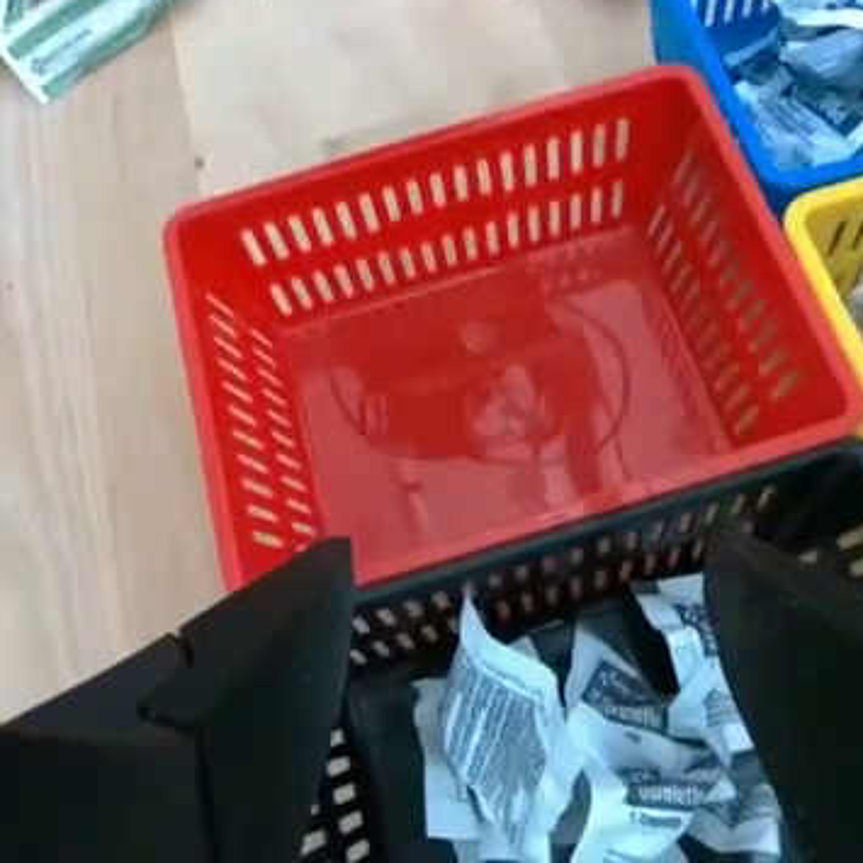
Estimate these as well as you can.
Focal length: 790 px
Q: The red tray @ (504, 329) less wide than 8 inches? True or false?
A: True.
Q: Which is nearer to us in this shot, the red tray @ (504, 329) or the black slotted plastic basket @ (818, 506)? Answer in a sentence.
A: Looking at the red tray @ (504, 329) and the black slotted plastic basket @ (818, 506), the camera sits closer to the black slotted plastic basket.
